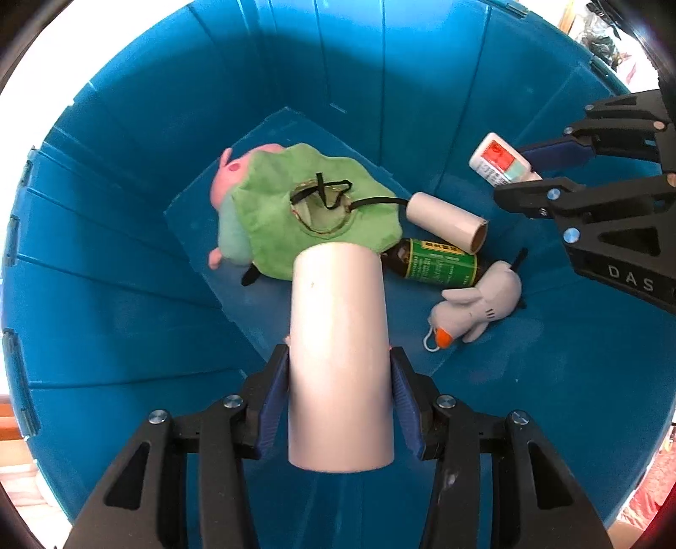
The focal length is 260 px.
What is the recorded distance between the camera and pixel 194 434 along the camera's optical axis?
0.203 ft

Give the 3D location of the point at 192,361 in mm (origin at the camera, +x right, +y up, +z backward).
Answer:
(-112, -60, -174)

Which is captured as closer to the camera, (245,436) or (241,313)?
(245,436)

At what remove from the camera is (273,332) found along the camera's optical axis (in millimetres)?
282

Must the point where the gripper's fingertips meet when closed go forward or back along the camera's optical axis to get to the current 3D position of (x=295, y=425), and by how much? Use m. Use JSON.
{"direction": "back", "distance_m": 0.037}

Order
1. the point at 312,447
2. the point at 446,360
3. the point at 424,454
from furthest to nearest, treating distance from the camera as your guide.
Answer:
1. the point at 446,360
2. the point at 312,447
3. the point at 424,454

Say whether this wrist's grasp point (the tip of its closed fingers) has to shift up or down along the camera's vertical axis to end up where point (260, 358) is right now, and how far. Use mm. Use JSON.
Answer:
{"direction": "down", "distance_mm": 48}

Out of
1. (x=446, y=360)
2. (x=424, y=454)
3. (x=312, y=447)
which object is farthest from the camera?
(x=446, y=360)

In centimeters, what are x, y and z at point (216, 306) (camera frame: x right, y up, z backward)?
(-14.0, -2.6, -28.1)

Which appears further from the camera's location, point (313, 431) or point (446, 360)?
point (446, 360)

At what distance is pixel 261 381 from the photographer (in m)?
0.086

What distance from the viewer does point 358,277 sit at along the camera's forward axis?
10.6 cm

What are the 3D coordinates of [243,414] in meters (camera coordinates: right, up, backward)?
(-0.029, -0.040, -0.070)

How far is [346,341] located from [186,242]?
310 millimetres

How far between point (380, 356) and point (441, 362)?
0.202 metres

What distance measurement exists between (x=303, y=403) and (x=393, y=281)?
0.209 m

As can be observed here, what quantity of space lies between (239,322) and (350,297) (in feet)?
0.740

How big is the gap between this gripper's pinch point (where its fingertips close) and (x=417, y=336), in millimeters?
168

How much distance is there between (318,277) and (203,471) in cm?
8.1

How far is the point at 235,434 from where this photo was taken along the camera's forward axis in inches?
2.45

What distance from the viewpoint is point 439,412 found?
7.0 cm

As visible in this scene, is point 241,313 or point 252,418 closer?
point 252,418

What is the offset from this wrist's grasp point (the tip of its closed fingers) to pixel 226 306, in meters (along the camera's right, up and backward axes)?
(-0.132, 0.008, -0.164)

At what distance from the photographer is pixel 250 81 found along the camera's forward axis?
276 millimetres

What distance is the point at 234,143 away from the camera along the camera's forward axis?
0.344 meters

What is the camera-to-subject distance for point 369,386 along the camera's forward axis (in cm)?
9.2
